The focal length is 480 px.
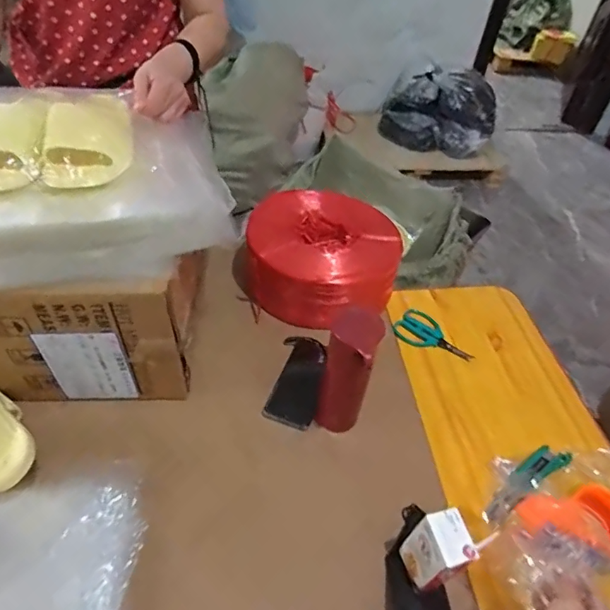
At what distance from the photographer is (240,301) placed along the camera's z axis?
0.893 metres

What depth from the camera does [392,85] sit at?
219.7 cm

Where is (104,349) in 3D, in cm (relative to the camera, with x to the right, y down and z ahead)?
(-26.9, 6.0, 64.4)

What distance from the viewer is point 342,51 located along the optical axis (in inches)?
82.74

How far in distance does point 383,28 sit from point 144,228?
6.284ft

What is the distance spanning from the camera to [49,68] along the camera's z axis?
2.814 ft

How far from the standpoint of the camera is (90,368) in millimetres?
674

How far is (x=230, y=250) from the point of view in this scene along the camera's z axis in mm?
976

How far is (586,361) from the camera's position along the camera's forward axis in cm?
155.5

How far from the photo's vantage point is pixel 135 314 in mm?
603

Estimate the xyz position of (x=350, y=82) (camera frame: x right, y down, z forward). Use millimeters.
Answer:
(207, -1014, 2189)

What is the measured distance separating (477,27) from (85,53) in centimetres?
178.5

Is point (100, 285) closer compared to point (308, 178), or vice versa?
point (100, 285)

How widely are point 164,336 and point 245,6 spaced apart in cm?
174.5

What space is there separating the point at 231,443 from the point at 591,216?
1952 mm

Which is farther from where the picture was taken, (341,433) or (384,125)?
(384,125)

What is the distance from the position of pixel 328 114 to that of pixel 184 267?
1.844 metres

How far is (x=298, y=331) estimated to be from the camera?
2.761ft

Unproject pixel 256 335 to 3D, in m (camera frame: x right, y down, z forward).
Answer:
(-0.084, 0.053, 0.836)

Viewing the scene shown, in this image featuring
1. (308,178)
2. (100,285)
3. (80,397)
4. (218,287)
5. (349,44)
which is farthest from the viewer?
(349,44)

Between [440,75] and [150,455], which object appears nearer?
[150,455]

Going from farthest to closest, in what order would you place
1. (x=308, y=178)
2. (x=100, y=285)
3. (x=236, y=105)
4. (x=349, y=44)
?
(x=349, y=44) > (x=236, y=105) > (x=308, y=178) > (x=100, y=285)

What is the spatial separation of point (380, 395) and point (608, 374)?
1093 millimetres
